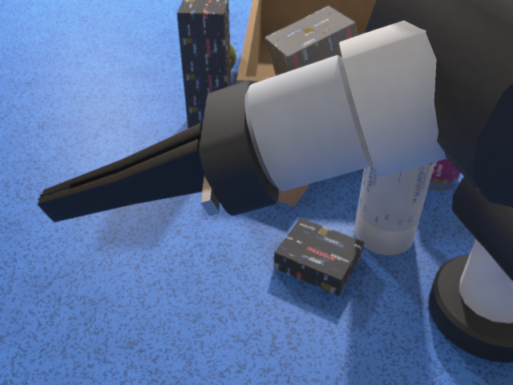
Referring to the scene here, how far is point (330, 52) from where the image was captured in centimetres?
78.6

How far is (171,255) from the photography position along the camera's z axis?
0.669 m

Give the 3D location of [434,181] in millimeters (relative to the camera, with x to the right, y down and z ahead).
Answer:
(248, -15, 752)

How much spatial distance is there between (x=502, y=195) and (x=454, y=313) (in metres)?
0.350

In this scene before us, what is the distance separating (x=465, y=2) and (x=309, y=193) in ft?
1.740

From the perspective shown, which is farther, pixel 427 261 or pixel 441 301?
pixel 427 261

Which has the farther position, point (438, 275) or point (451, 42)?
point (438, 275)

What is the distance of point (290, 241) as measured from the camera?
64.8 cm

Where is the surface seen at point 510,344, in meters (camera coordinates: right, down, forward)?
(0.250, 0.150, 0.534)

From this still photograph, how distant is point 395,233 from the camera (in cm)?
64.6

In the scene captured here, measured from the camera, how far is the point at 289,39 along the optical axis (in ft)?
2.595

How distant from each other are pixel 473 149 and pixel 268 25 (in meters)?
0.945

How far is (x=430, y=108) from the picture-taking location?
0.244m

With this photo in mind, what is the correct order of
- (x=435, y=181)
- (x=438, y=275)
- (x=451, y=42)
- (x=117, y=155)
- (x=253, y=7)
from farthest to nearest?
(x=253, y=7)
(x=117, y=155)
(x=435, y=181)
(x=438, y=275)
(x=451, y=42)

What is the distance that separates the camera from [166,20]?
1208 mm

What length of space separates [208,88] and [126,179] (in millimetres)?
535

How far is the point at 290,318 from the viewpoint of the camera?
597 mm
